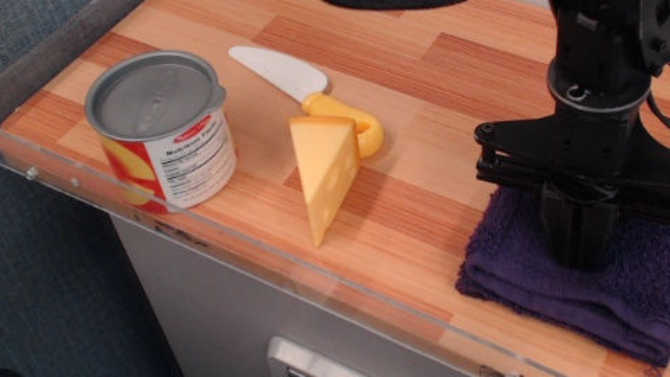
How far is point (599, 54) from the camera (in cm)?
30.6
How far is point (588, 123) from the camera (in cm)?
33.2
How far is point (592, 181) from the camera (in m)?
0.350
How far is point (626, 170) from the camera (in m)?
0.351
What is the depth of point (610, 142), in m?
0.335
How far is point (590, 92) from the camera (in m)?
0.321
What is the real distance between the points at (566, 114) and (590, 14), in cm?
4.8
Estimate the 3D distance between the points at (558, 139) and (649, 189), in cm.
5.3
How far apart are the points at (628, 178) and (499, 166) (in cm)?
6.1
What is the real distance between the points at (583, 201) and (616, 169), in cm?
3.4
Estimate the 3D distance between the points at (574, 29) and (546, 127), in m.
0.074
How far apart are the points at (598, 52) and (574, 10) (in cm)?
1.8
